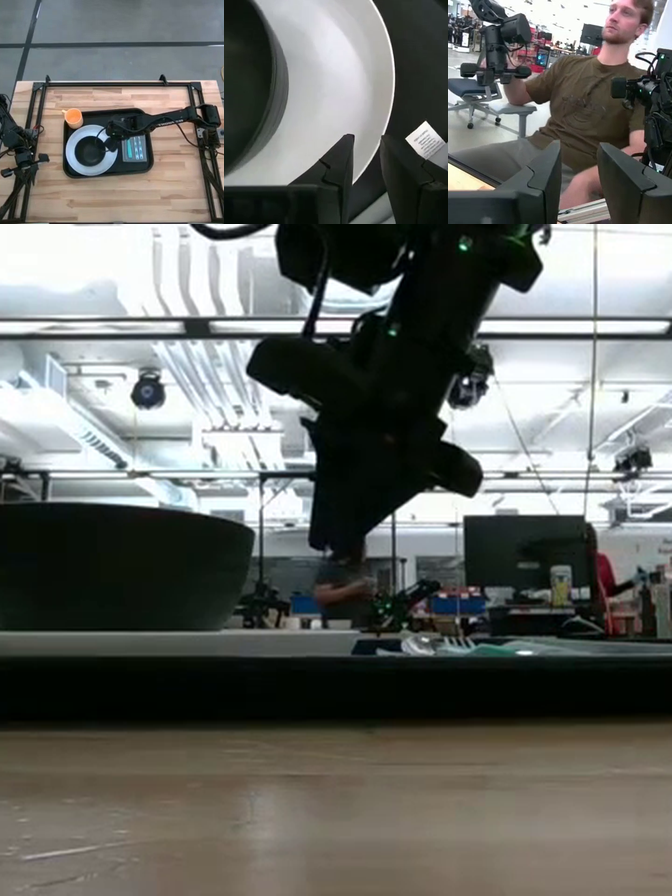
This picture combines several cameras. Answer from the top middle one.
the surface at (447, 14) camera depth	19 cm
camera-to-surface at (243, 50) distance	19 cm
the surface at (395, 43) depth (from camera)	19 cm
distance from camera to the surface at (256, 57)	19 cm
